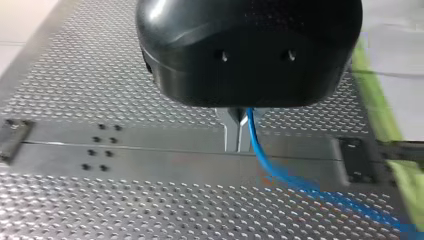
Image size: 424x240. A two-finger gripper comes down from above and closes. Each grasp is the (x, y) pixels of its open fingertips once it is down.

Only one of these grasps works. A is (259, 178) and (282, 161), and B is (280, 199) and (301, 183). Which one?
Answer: A

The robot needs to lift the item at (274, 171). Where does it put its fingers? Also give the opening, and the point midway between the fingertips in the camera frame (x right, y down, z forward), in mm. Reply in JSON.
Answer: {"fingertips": [[268, 179], [281, 167]], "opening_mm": 36, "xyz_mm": [103, 76, 524]}

